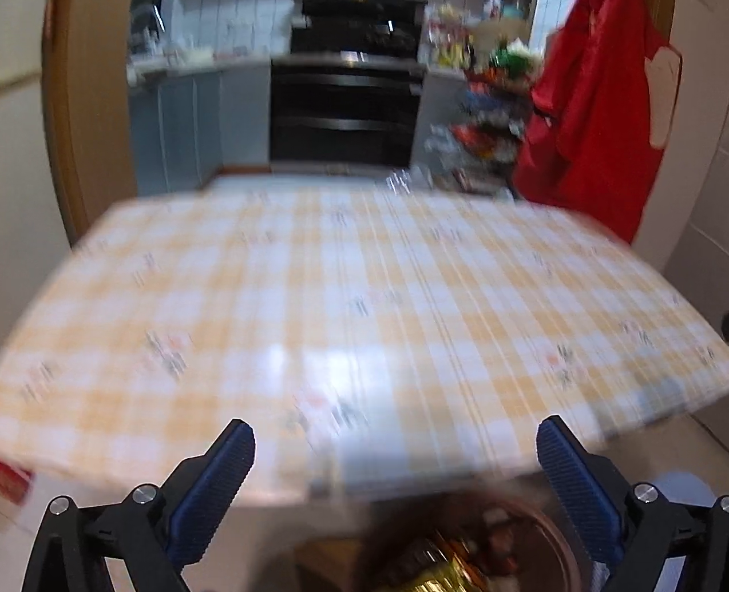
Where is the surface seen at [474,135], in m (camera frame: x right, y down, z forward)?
(0.502, -0.768, 1.491)

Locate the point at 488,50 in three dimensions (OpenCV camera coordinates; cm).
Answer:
(65.2, -139.9, 153.3)

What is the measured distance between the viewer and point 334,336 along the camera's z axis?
370 mm

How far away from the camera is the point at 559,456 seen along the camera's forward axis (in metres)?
0.086

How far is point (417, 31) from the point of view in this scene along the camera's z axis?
1.907m

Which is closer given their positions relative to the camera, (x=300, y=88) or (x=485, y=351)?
(x=485, y=351)

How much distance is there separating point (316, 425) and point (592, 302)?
44.7cm

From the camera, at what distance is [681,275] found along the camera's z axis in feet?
2.659

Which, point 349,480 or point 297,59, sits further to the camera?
point 297,59

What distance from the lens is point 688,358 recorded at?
37.6cm

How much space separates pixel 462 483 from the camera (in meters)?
0.254

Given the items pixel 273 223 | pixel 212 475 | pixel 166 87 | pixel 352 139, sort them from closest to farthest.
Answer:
pixel 212 475 < pixel 273 223 < pixel 166 87 < pixel 352 139

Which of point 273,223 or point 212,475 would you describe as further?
point 273,223

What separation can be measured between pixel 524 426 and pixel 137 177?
58.36 inches

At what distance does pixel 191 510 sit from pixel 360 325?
322 millimetres

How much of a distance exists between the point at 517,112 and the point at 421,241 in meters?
1.249

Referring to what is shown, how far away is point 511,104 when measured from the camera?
133.2 cm

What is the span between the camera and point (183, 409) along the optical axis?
0.280 meters

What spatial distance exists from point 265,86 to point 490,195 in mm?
1434

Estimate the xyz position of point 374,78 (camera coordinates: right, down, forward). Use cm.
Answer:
(3.3, -127.1, 177.6)

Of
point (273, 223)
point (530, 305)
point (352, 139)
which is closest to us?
point (530, 305)

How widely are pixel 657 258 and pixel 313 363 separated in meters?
1.176

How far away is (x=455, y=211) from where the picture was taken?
674mm
